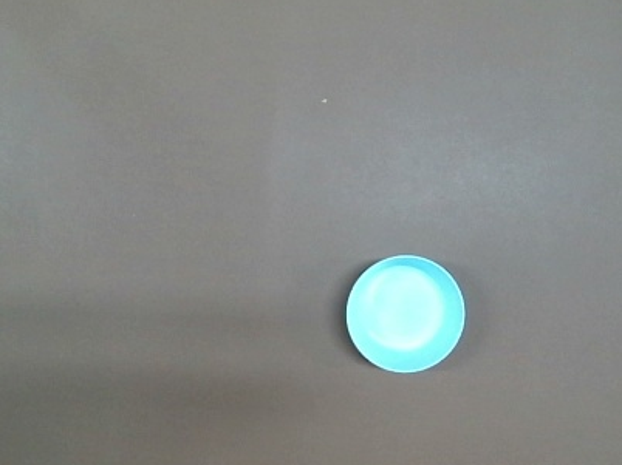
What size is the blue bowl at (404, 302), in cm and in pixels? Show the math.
Real span ≈ 12.2 cm
Edges: (347, 313), (464, 313)
Span in the image = 464 - 347 = 117 px
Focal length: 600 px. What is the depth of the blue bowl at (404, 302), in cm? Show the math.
Distance = focal length · real span / span in the image = 600 · 12.2 / 117 = 62.6 cm
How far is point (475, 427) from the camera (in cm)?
66.3
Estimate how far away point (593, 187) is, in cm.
64.3
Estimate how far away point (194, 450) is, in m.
0.67
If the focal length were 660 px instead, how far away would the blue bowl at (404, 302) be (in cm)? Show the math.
Distance = focal length · real span / span in the image = 660 · 12.2 / 117 = 68.8 cm
